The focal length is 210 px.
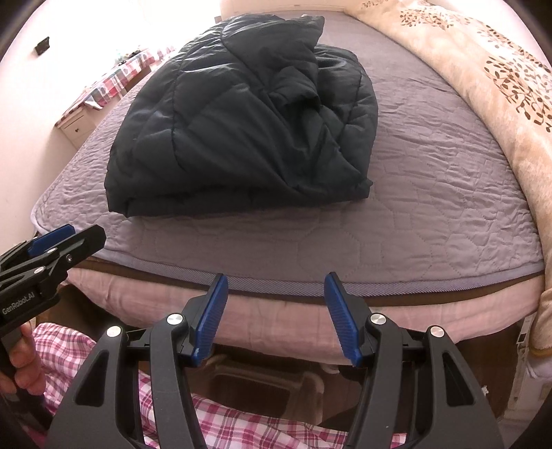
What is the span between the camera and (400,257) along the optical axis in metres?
0.170

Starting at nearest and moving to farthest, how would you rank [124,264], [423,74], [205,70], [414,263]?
[205,70] < [414,263] < [124,264] < [423,74]

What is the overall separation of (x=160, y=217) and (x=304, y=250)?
16.7 cm

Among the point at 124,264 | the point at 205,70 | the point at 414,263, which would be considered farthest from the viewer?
the point at 124,264

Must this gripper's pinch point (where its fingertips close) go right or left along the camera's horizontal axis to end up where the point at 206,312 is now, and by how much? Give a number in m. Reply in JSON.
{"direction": "left", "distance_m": 0.031}

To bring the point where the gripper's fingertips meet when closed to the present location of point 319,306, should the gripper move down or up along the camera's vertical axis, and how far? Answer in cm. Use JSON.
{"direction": "down", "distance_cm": 3.1}

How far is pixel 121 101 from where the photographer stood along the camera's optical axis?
0.507 metres

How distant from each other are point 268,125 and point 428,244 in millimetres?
181

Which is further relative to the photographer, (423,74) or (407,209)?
(423,74)

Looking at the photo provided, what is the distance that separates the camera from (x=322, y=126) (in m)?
0.140

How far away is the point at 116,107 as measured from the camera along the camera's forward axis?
1.603ft

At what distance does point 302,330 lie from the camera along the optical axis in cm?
16.7

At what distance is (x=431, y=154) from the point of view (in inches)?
8.63

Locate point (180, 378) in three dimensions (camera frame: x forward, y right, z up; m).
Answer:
(0.048, -0.029, -0.046)

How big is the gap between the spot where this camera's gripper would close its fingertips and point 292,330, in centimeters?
6.7

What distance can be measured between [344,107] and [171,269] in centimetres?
22.4

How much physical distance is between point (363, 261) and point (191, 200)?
0.169 meters

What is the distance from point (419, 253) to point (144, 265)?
282 millimetres

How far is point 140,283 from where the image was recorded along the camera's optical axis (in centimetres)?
20.0

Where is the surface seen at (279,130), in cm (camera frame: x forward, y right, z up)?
(13.4, 0.3, 6.6)

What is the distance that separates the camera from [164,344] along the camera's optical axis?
0.195 ft

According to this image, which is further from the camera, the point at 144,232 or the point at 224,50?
the point at 144,232

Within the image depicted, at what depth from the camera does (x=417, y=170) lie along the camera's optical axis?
210 mm

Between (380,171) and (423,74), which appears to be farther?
(423,74)

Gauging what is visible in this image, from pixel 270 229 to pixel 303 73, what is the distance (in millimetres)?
146

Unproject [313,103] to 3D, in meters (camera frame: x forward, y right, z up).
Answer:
(0.140, 0.028, 0.094)

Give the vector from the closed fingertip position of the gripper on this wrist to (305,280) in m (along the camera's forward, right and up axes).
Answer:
(0.046, 0.024, -0.009)
